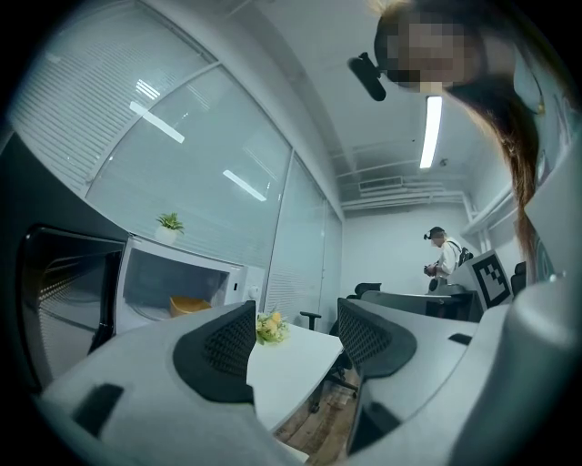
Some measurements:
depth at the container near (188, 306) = 0.34 m.
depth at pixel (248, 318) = 0.08 m.
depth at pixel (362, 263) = 2.64 m.
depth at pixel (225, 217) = 0.71 m.
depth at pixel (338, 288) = 2.52 m.
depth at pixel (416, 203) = 2.28 m.
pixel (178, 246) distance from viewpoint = 0.49 m.
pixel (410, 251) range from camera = 2.27 m.
